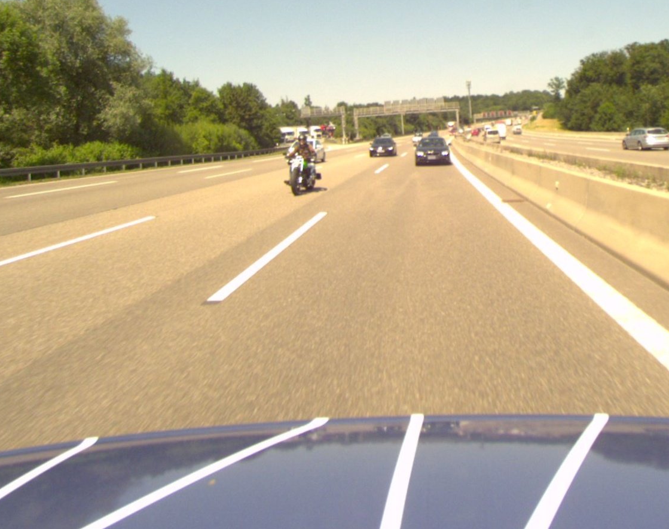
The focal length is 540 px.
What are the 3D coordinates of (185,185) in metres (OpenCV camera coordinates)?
(-5.35, -3.03, 21.17)

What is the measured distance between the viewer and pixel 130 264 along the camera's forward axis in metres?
8.17

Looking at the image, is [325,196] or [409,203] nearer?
[409,203]

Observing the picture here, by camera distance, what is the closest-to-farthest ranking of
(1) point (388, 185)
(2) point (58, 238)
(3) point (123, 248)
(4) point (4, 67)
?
(3) point (123, 248)
(2) point (58, 238)
(1) point (388, 185)
(4) point (4, 67)

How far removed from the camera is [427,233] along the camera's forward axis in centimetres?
898

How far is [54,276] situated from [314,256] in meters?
3.27

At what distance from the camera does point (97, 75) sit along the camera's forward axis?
46.0 meters

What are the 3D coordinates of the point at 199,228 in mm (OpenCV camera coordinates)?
(-2444, -745, 10917)

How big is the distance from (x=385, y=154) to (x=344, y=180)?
1928 centimetres

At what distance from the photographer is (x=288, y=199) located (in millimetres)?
14925

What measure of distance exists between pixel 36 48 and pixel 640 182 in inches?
1305

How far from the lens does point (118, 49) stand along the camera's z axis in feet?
149

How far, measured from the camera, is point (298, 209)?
1305 centimetres

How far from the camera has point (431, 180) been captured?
18.4 m

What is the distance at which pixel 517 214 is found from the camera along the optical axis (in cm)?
1030

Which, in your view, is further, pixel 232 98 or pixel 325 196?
pixel 232 98

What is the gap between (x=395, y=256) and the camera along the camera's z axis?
25.0 feet

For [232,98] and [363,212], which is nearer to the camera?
[363,212]

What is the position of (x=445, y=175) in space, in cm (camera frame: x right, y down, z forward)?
(429, -333, 2008)

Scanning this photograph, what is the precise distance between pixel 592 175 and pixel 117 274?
30.5 feet

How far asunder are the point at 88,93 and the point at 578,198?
4581 cm

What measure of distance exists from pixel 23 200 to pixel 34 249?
1018cm

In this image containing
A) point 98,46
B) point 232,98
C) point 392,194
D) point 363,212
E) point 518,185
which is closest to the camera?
point 363,212
